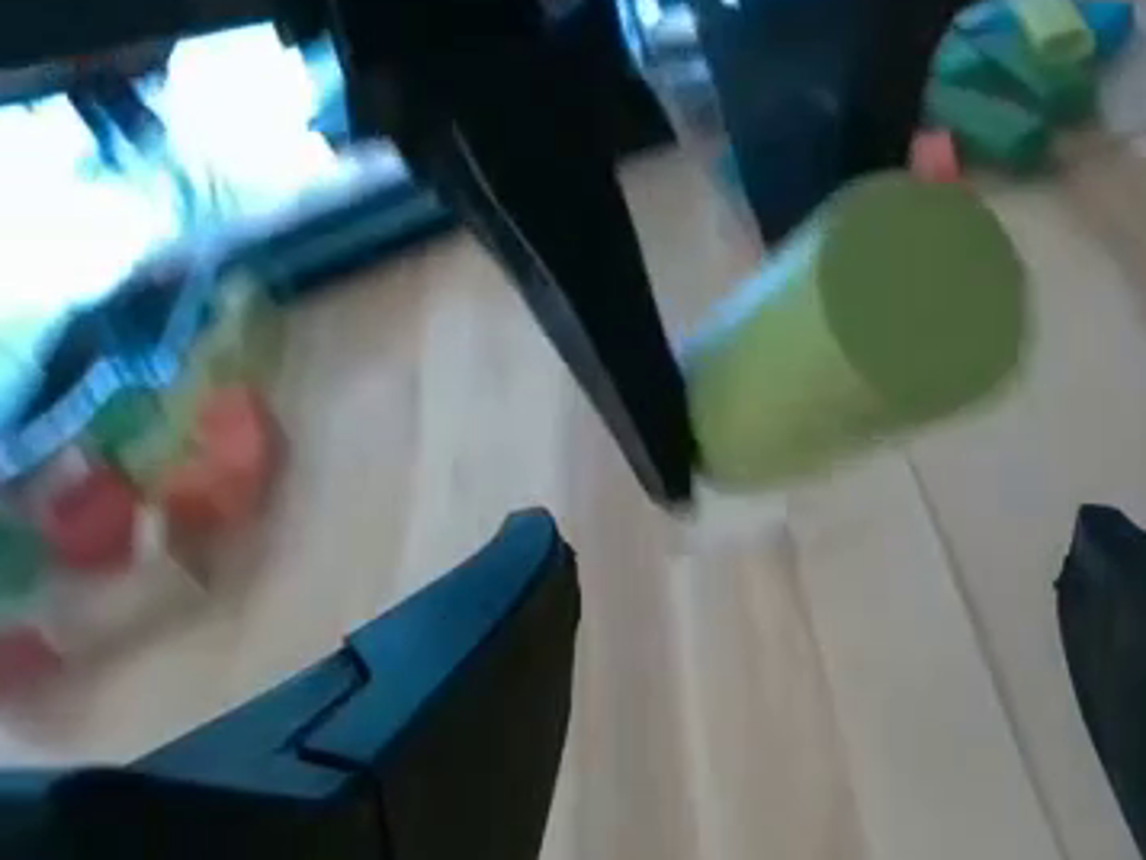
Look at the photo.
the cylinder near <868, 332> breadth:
27 mm.
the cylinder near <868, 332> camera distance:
118 mm.
